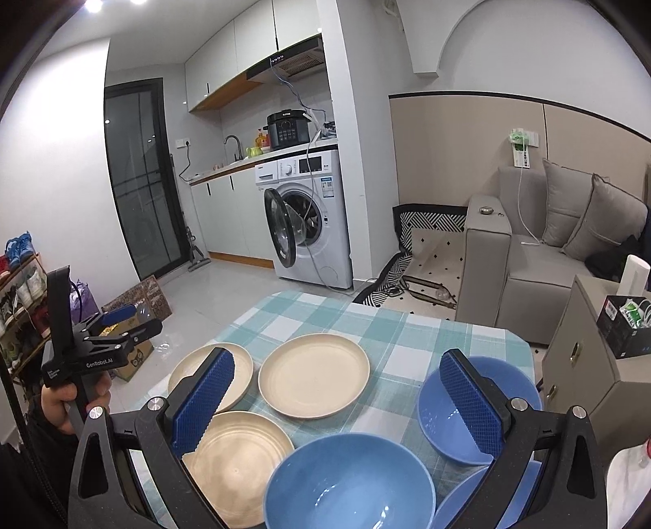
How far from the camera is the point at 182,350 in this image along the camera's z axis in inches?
47.75

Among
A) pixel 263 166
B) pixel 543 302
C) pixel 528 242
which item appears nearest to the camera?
pixel 543 302

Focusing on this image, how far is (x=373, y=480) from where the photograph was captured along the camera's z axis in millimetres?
229

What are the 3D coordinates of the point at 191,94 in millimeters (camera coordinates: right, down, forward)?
(-1524, -1953, 1704)

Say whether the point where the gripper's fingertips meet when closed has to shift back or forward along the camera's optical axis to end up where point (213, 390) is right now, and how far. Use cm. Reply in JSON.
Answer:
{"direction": "back", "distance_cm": 4.2}

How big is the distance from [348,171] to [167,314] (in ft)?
5.201

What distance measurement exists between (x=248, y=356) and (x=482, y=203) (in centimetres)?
125.3

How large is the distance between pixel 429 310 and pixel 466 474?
3.618 feet

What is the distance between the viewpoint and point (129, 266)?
4.243 ft

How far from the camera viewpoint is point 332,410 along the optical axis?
35.8 centimetres

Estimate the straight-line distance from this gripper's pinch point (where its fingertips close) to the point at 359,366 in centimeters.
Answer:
32.2

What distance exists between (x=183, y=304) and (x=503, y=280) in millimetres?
2062

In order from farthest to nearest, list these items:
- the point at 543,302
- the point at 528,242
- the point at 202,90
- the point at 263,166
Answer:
1. the point at 202,90
2. the point at 263,166
3. the point at 528,242
4. the point at 543,302

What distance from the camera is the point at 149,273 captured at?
197.8cm

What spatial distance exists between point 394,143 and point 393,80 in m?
0.487

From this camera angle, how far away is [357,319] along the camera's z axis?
570 millimetres

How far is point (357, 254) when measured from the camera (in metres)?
1.433

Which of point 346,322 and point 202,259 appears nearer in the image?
point 346,322

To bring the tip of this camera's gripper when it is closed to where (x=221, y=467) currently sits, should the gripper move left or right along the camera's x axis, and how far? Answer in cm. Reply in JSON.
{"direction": "left", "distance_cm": 17.3}

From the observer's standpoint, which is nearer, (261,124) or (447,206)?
(447,206)

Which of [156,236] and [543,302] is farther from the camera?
[156,236]

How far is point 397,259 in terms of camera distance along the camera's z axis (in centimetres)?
171.8

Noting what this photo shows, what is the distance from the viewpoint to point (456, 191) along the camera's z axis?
4.688 feet

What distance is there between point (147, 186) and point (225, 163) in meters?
0.967

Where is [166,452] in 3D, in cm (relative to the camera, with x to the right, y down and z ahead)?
(-4.6, 4.6, 4.3)

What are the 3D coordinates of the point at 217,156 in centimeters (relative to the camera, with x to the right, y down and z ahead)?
(-134.0, -140.8, 230.6)

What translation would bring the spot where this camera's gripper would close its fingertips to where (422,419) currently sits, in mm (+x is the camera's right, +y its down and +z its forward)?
(100, 126, 121)
